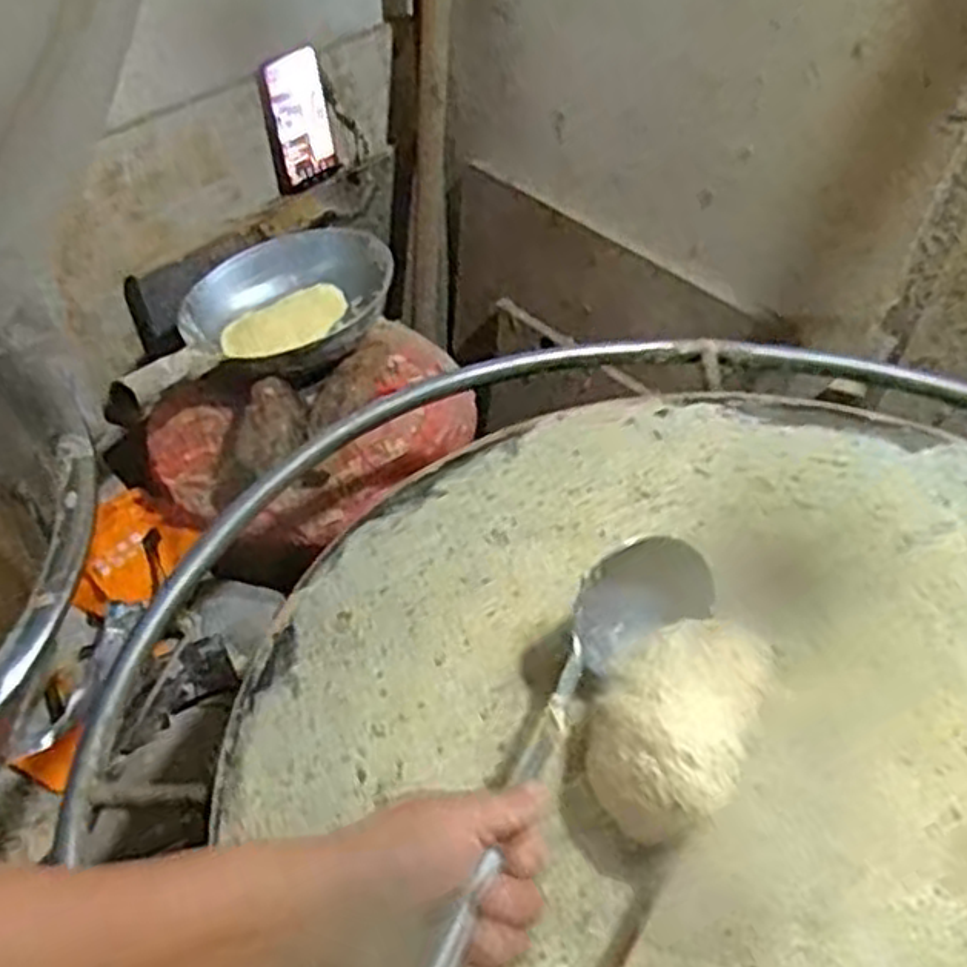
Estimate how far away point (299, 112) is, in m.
1.20
